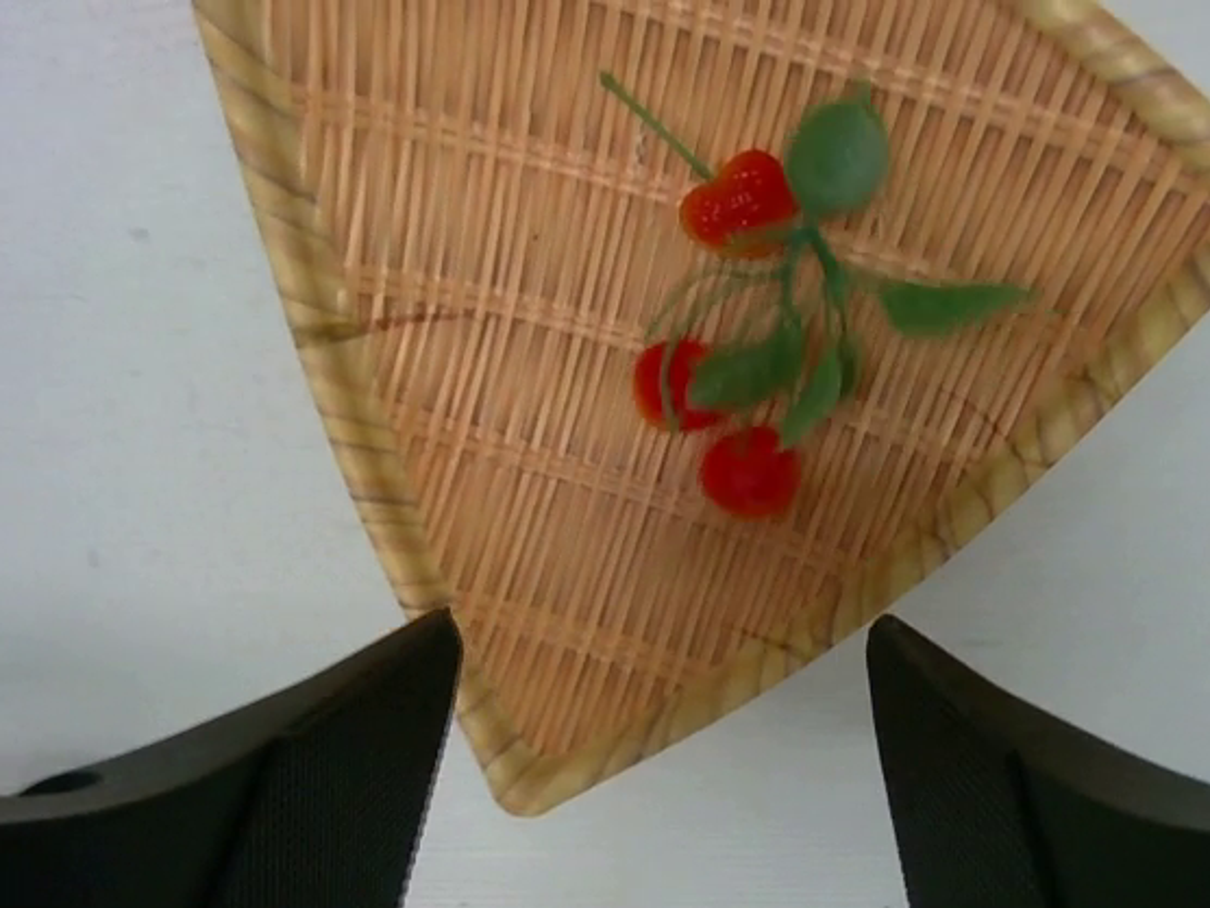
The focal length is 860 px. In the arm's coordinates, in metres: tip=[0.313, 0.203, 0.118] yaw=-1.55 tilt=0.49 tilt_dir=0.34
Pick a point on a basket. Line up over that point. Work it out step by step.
Basket: pixel (442, 164)
Spot straight below the gripper: (727, 467)
Offset right in the picture: about -0.069 m
Offset up in the picture: about 0.073 m
Picture right, in the arm's axes = (cos(yaw), sin(yaw)) = (cos(-1.55), sin(-1.55)) = (0.021, -1.000)
Picture up, in the arm's axes = (-sin(yaw), cos(yaw)) = (1.000, 0.021)
Move = offset right * picture right + offset up * picture up = -0.069 * (0.021, -1.000) + 0.073 * (1.000, 0.021) = (0.072, 0.071) m
Goal = tip + move = (0.313, 0.203) + (0.072, 0.071) = (0.385, 0.274) m
Distance to move = sqrt(0.072^2 + 0.071^2) = 0.101 m
Lined up already (within 0.02 m)? 0.101 >= 0.02, so no
